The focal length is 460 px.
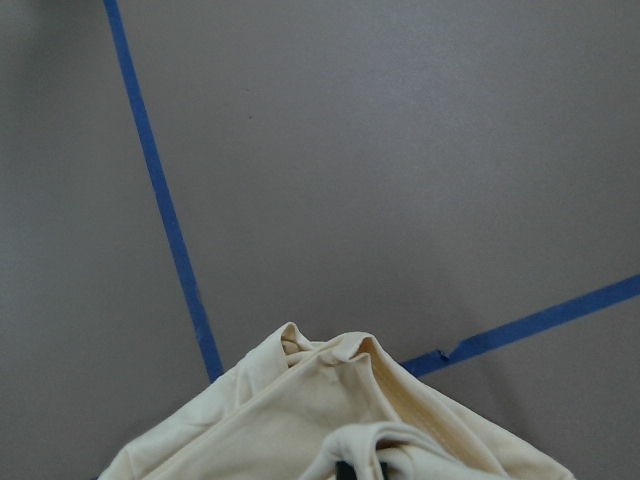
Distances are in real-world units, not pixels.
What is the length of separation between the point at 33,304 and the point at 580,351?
335 millimetres

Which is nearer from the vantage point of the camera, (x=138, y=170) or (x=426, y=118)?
(x=426, y=118)

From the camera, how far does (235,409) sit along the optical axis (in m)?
0.252

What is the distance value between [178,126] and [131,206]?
0.210 feet

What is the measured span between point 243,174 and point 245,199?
0.018m

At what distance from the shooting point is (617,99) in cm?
26.5

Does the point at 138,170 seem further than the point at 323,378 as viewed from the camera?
Yes

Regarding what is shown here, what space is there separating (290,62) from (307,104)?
0.035 metres

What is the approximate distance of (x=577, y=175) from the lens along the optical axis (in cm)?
25.9

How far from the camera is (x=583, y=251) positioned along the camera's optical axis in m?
0.250

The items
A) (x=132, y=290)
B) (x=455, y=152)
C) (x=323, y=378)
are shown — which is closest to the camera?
(x=323, y=378)

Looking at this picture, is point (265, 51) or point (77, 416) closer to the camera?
point (77, 416)

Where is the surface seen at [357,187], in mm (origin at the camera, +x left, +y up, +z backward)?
(-22, 32, -285)

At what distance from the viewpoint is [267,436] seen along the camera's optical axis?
244 millimetres

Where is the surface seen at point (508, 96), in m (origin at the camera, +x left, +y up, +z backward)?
(-0.113, 0.086, -0.279)

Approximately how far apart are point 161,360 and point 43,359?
84 millimetres

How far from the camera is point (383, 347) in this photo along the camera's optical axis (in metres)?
0.259

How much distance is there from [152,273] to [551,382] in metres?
0.241

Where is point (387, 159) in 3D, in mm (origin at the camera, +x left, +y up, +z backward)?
(-41, 49, -286)

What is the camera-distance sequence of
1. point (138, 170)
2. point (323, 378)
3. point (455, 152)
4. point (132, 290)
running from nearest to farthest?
point (323, 378) < point (455, 152) < point (132, 290) < point (138, 170)

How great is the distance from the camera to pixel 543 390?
0.237 m

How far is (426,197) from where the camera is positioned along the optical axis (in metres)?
0.275

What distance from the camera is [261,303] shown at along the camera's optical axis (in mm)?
280
